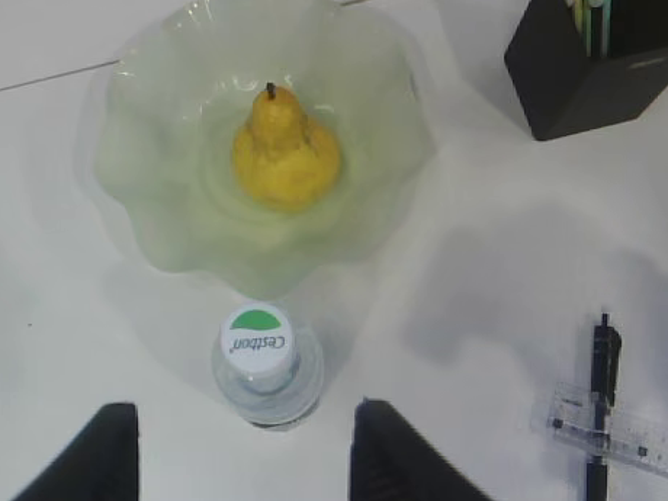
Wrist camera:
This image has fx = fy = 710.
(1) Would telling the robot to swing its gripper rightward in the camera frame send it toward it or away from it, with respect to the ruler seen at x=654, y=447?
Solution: Toward it.
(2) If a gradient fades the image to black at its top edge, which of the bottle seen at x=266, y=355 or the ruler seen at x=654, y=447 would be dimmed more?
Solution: The bottle.
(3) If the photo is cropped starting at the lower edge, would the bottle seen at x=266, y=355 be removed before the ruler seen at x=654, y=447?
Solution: No.
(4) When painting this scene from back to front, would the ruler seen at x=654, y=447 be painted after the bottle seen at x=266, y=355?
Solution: No.
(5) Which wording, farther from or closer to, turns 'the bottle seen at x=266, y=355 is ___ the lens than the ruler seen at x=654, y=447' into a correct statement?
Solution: Closer to.
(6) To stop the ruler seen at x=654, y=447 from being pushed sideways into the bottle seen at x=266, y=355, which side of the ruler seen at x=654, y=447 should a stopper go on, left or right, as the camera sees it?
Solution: Left.
